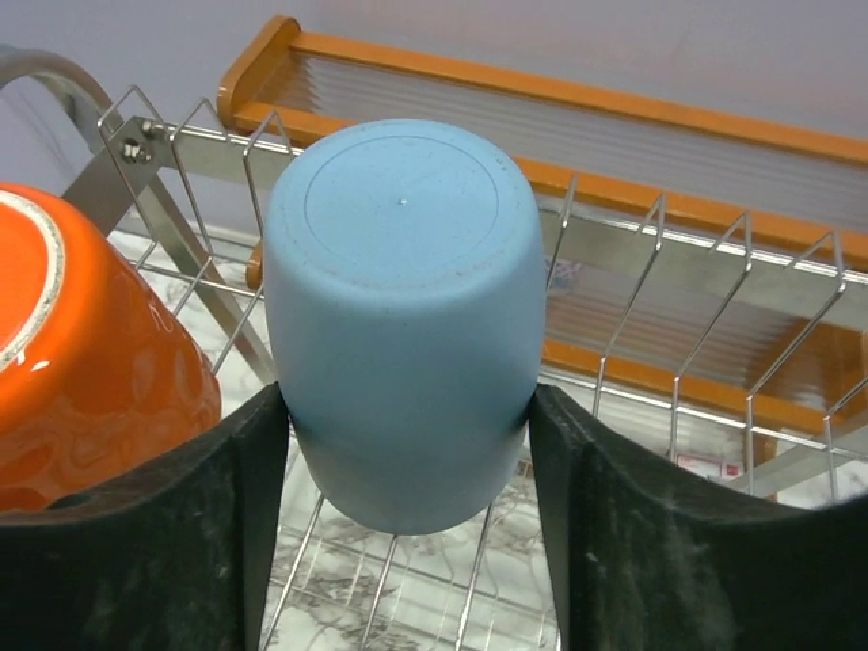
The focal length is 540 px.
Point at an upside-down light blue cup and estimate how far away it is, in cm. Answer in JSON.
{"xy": [399, 297], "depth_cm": 9.1}
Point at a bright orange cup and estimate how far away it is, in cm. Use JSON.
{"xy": [80, 366], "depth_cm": 12.2}
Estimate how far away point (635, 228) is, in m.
0.210
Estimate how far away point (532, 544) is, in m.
0.492
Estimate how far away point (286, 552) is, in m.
0.483
